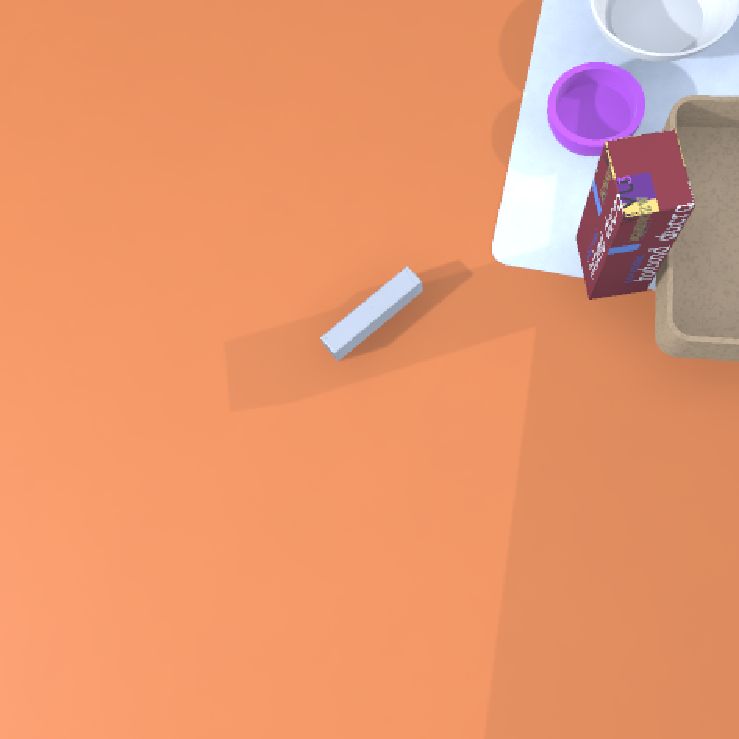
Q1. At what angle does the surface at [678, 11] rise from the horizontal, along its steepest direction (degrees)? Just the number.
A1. 0

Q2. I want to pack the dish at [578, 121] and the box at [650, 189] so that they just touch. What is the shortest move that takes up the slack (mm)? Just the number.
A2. 53

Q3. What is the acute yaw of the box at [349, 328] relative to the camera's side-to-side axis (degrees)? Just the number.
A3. 40

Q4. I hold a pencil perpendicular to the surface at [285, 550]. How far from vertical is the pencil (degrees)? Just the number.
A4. 0

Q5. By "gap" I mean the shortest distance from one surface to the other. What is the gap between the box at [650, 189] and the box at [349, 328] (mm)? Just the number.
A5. 106

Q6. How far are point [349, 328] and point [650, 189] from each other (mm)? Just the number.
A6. 207

